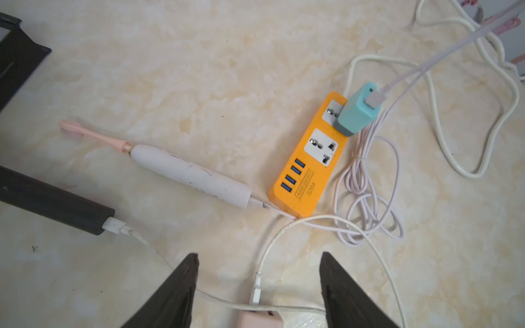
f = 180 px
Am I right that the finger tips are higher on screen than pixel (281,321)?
Yes.

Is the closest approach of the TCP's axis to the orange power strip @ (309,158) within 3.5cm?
No.

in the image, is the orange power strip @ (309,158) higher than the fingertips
Yes.

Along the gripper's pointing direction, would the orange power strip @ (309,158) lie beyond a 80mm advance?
Yes.

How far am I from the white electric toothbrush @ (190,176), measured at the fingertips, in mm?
126mm.

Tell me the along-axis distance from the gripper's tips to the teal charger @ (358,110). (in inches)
5.0in.

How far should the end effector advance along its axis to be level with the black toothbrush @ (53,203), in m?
0.069m.

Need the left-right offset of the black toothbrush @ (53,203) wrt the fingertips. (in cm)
Left 18.5cm.

